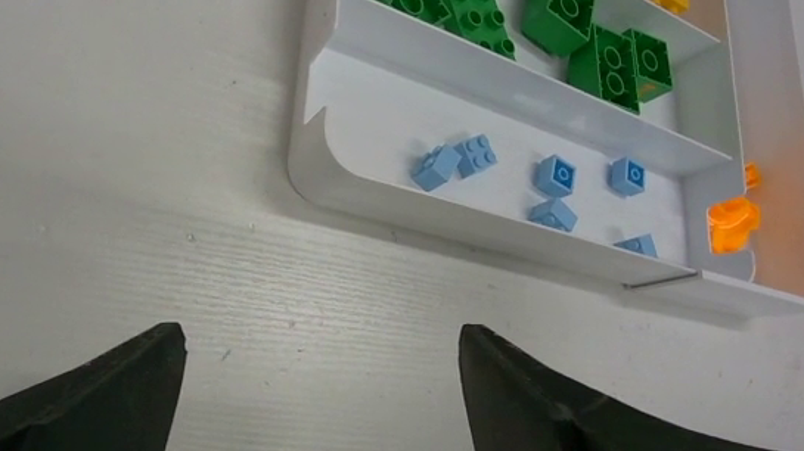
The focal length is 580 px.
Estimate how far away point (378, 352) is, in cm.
23.9
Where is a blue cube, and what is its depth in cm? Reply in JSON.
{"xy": [552, 176], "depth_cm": 28.8}
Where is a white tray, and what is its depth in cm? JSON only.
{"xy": [393, 87], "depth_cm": 26.7}
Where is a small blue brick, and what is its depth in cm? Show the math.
Location: (552, 212)
Endpoints: (534, 206), (576, 220)
Size in the image = sqrt((576 - 534)^2 + (220 - 206)^2) = 44 px
Real size ≈ 2.1 cm
Distance = focal length * real size / size in the image = 580 * 2.1 / 44 = 27.7 cm
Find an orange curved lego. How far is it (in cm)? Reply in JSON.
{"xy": [733, 220], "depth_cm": 35.5}
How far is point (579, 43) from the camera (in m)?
0.305
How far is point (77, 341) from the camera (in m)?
0.188
